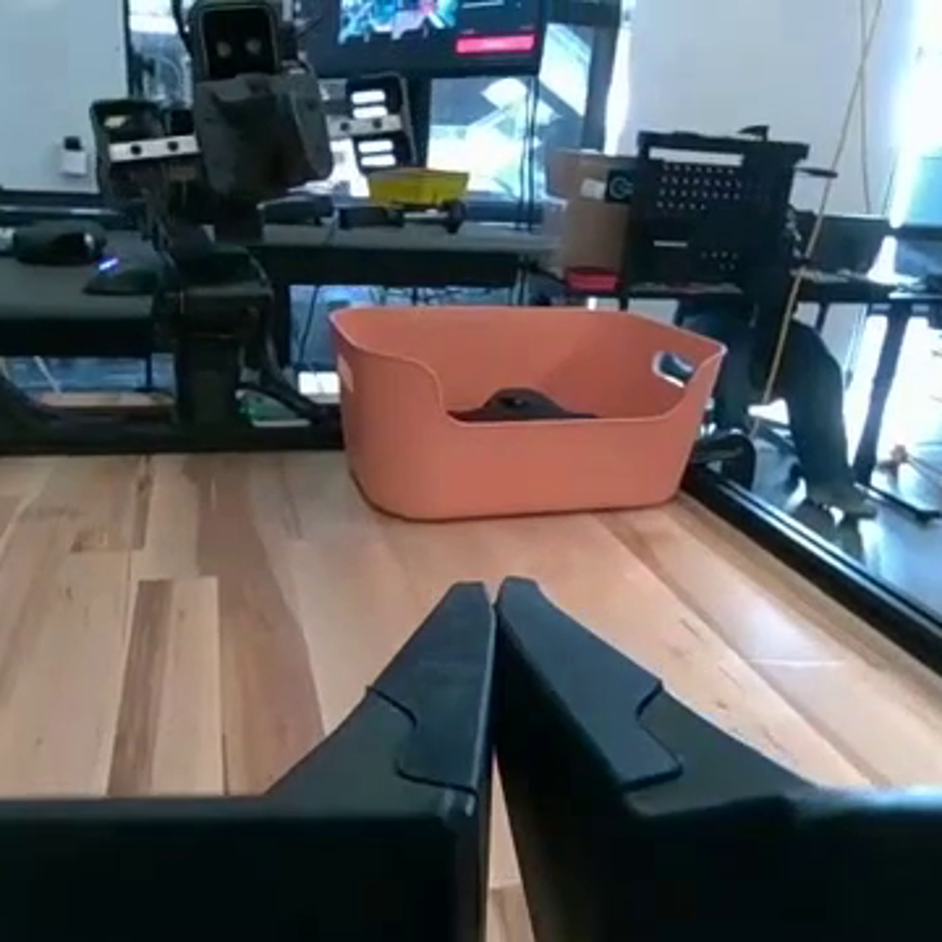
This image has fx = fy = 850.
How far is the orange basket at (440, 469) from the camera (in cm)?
59.2
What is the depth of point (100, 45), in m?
2.849
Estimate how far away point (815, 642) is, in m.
0.465
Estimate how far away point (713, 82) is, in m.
3.495
